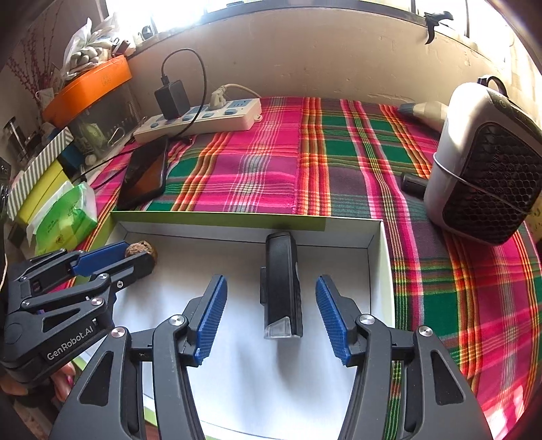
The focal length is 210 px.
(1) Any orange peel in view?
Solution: No
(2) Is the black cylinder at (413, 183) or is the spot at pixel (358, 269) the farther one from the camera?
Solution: The black cylinder at (413, 183), by depth.
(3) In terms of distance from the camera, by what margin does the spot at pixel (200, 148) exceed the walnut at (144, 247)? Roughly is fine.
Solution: About 5 inches further away.
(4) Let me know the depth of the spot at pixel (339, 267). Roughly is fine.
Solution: It's roughly 6 inches from the lens.
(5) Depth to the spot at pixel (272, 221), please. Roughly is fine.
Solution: The depth is 5 inches.
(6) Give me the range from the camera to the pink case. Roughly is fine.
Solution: I can't answer that: there isn't a pink case in the photo.
